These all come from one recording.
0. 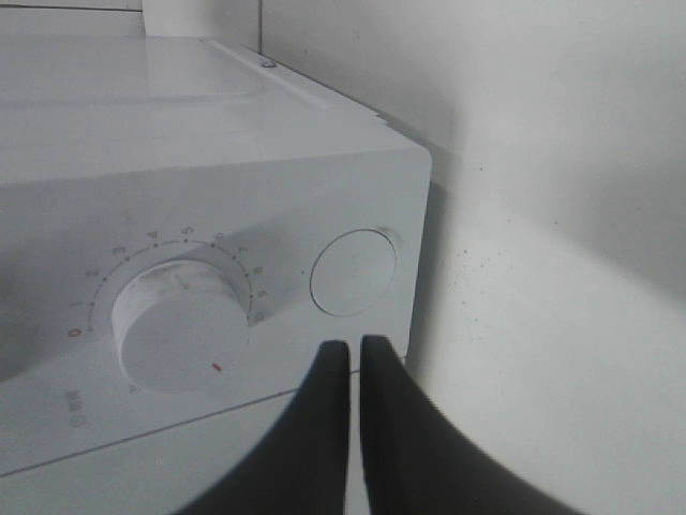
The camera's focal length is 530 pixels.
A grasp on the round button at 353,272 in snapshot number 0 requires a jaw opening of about 1.3 inches.
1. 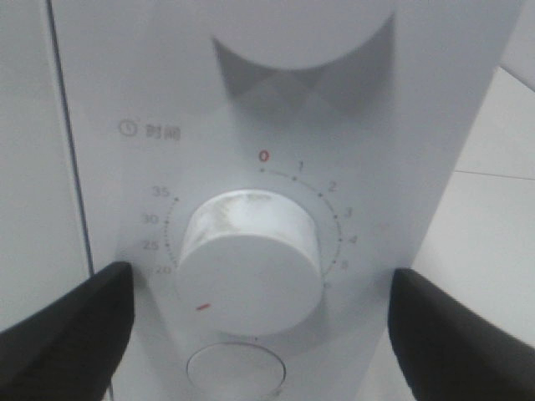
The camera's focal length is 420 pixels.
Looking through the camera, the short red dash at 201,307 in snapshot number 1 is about 4.1 inches away.
